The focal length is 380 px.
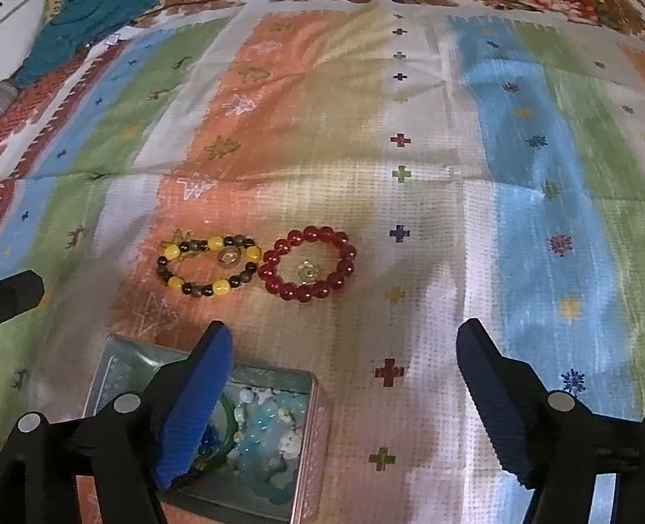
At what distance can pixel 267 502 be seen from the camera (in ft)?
0.678

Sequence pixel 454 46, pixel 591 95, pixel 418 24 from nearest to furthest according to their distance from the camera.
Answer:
pixel 591 95 → pixel 454 46 → pixel 418 24

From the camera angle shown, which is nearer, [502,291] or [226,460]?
[226,460]

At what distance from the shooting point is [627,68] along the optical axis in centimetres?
39.6

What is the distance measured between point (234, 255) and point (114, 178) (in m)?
0.179

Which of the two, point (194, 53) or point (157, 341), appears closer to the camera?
point (157, 341)

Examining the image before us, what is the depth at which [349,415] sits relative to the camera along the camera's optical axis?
23.2cm

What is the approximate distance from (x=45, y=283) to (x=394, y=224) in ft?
1.154

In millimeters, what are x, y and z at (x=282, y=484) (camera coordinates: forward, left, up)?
(212, 28, -144)

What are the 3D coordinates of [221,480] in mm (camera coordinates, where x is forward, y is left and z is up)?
(217, 70, -148)

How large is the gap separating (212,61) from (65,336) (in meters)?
0.414

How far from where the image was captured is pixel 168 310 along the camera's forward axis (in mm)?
290

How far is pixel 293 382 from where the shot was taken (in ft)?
0.686

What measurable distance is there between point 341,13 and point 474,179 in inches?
16.03

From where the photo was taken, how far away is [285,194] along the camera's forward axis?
1.078ft

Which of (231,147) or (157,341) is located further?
(231,147)

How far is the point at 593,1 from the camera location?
480mm

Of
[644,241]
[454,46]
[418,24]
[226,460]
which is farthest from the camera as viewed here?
[418,24]

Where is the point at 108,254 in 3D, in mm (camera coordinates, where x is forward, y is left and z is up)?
(320, 205, 4)

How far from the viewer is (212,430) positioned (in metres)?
0.235

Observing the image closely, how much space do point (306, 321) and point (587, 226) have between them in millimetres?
256

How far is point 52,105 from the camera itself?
52.0 cm

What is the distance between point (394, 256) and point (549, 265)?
5.06 inches
